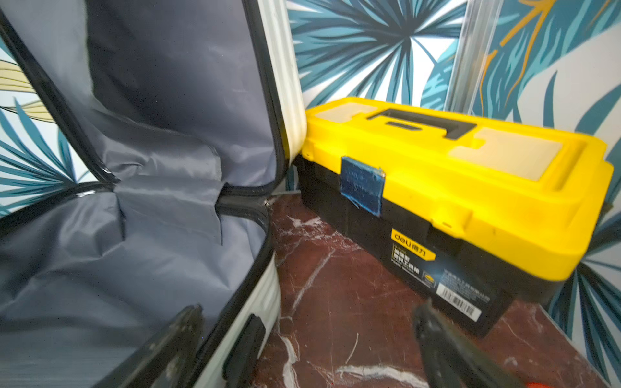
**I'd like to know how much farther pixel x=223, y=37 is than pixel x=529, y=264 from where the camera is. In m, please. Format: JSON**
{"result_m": 0.117}

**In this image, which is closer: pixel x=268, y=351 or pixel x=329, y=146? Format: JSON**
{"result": "pixel x=268, y=351"}

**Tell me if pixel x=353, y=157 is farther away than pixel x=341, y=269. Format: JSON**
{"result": false}

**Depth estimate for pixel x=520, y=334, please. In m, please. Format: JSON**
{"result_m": 0.253}

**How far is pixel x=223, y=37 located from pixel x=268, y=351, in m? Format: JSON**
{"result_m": 0.370}

